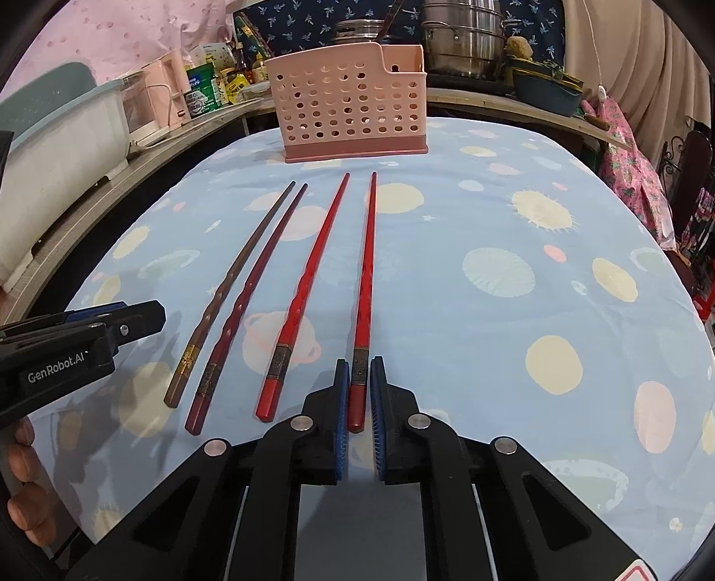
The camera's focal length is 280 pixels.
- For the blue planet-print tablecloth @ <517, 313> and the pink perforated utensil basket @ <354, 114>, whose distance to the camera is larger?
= pink perforated utensil basket
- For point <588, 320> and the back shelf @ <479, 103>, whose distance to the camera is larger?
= back shelf @ <479, 103>
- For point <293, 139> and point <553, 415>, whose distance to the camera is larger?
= point <293, 139>
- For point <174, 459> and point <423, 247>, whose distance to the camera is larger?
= point <423, 247>
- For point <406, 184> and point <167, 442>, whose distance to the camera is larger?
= point <406, 184>
